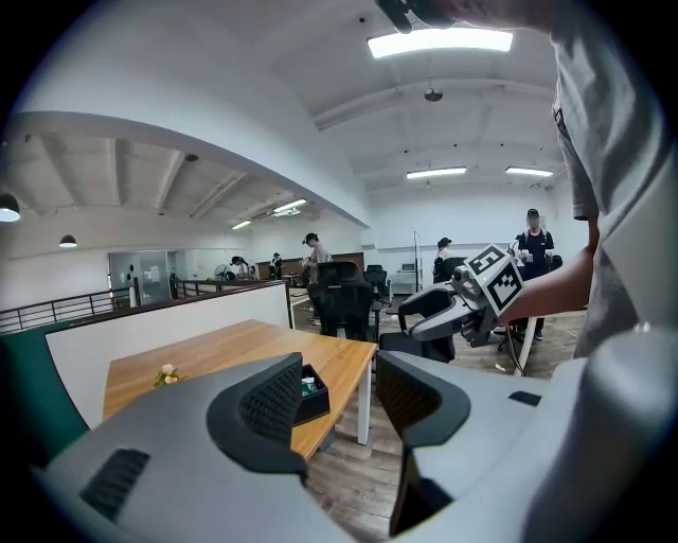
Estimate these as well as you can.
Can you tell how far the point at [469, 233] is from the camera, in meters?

3.421 m

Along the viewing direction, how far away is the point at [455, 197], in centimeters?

353.0 cm

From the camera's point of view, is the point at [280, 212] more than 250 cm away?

yes

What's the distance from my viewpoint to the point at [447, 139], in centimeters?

231.5 cm

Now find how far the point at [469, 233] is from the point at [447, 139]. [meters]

2.359 m

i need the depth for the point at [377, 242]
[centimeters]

458.7 cm

